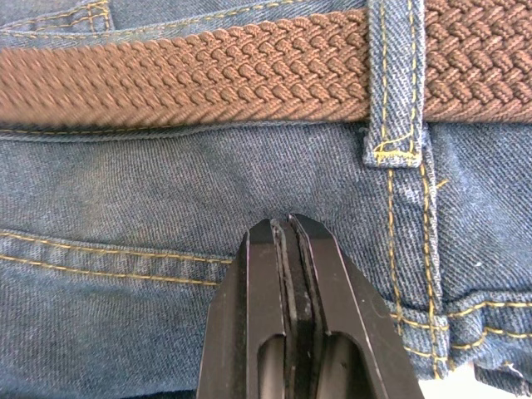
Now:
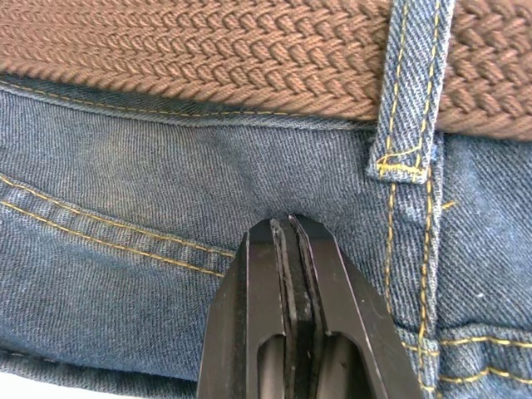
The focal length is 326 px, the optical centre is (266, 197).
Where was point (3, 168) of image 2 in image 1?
out of view
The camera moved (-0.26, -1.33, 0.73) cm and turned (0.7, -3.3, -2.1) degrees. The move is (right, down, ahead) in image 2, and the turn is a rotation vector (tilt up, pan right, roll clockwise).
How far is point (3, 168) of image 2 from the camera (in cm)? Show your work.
Match in image 1: out of view, so can't triangulate
Estimated depth ≈ 11.0 cm
